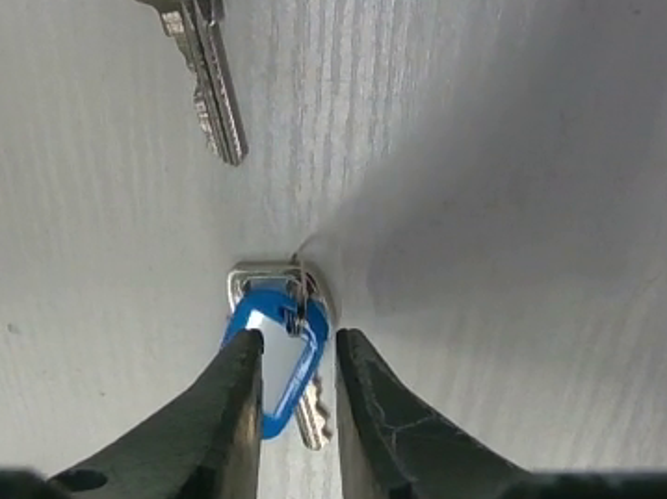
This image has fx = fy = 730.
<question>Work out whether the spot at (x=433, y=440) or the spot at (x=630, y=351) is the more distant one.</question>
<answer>spot at (x=630, y=351)</answer>
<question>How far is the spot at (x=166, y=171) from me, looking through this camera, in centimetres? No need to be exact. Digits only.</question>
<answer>15</answer>
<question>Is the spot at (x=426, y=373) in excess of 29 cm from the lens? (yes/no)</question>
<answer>No.</answer>
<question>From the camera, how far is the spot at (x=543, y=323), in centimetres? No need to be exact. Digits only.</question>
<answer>14</answer>
